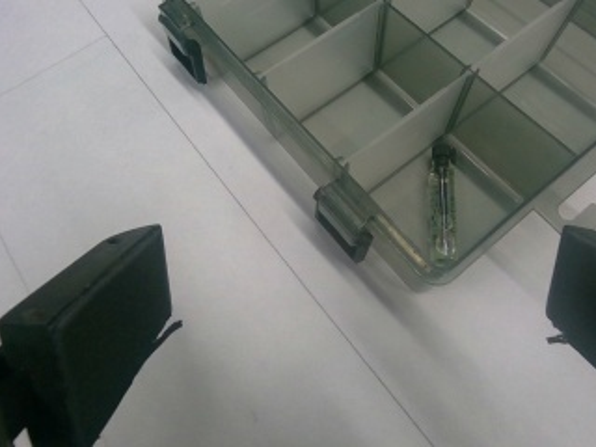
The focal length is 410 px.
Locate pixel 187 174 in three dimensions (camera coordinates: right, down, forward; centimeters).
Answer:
(-5.0, -2.3, 18.8)

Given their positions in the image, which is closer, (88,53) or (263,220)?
(263,220)

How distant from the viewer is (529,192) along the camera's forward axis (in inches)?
6.28

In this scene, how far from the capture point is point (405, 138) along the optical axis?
5.98 inches

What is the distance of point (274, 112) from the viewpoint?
154 mm

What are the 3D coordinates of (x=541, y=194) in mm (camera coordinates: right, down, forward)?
(77, -9, 124)

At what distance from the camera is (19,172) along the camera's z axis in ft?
0.645

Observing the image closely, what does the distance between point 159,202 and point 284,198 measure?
5.6 centimetres

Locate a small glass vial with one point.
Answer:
(440, 198)

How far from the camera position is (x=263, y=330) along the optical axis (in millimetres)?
160

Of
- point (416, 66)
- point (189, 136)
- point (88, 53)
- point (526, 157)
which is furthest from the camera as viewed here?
point (88, 53)

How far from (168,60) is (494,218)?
0.178m

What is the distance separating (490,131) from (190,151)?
13.2cm

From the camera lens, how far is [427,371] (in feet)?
0.487

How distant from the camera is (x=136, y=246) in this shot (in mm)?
82

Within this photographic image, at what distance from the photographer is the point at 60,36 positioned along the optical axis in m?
0.226

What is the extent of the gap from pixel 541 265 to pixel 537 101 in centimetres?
8.0

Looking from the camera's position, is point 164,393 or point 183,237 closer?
point 164,393
